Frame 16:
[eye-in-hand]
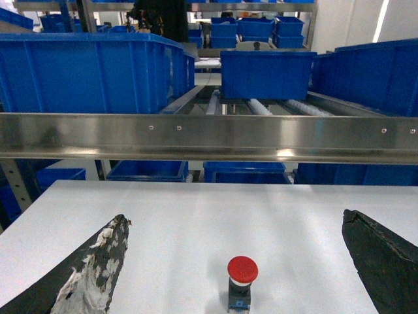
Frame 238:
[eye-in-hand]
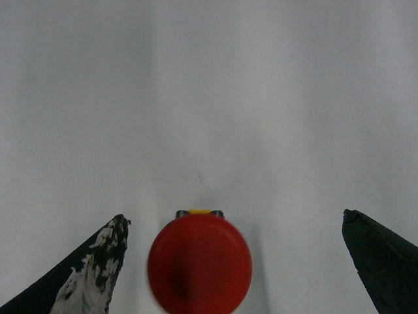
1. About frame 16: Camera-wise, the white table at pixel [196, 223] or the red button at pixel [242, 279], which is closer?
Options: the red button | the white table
the red button
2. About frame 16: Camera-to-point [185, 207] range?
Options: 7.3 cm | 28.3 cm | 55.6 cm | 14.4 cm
55.6 cm
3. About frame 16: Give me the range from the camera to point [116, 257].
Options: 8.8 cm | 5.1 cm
8.8 cm
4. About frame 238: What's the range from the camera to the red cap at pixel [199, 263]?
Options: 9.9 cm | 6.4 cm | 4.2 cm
9.9 cm
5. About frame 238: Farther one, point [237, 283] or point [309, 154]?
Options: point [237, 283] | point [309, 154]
point [309, 154]
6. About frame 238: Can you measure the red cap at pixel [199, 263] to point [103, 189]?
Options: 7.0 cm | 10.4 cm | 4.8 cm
10.4 cm
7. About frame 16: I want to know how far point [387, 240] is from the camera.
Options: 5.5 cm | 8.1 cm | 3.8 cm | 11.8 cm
8.1 cm
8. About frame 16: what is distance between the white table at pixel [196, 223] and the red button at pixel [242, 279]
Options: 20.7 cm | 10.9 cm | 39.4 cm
20.7 cm
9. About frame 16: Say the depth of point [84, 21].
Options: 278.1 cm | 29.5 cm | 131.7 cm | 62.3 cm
131.7 cm
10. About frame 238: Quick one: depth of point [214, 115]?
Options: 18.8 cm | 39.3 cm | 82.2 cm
18.8 cm
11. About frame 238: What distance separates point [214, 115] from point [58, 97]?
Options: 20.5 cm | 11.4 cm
11.4 cm
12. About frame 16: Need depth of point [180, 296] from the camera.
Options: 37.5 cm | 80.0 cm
37.5 cm
